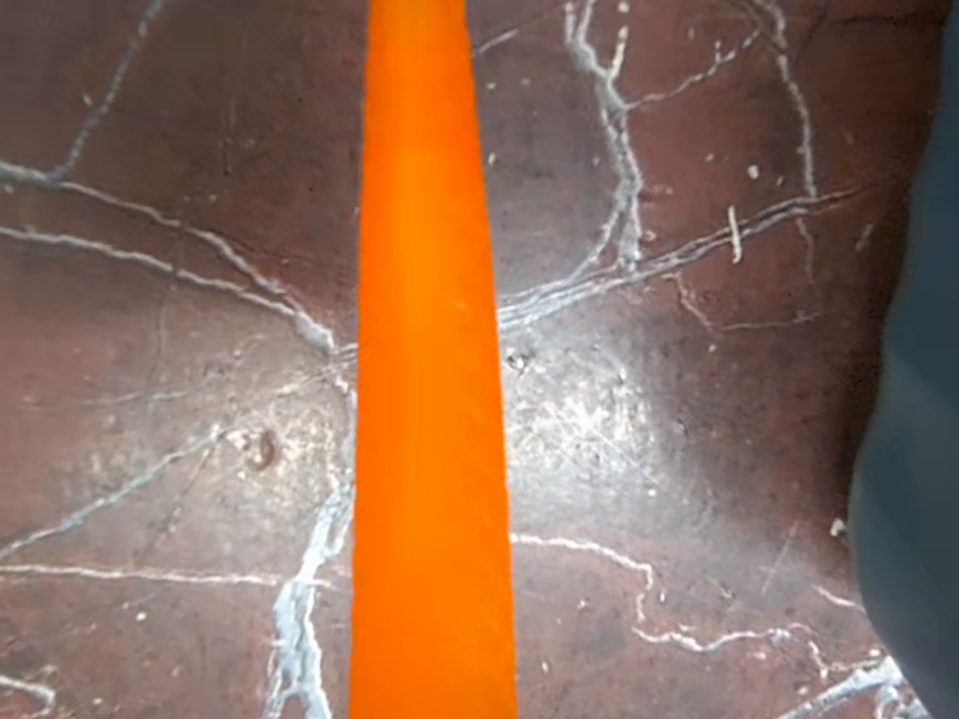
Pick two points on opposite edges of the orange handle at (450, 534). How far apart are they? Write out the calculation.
Real size ≈ 1.6 cm
Edge pixels: (354, 534), (507, 534)
Size in the image = 507 − 354 = 153 px
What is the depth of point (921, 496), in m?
0.134
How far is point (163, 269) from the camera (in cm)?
14.7
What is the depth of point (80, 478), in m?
0.156
